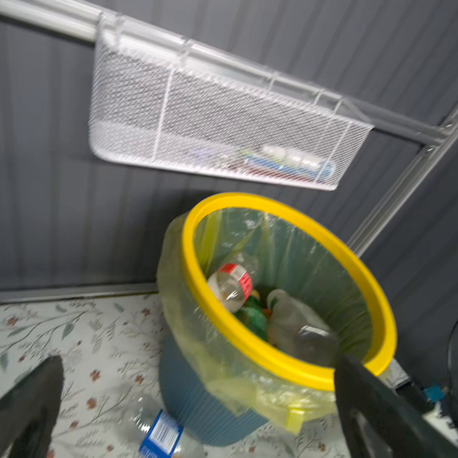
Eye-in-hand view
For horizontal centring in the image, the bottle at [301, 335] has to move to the left.
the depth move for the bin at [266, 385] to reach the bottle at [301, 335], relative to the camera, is farther
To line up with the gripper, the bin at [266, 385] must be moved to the left in this image.
